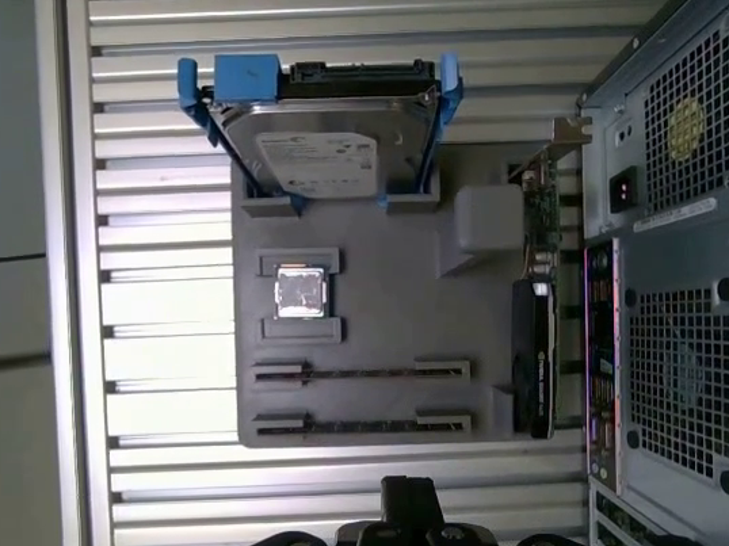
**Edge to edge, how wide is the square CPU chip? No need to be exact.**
About 3cm

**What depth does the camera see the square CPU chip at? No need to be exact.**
About 36cm

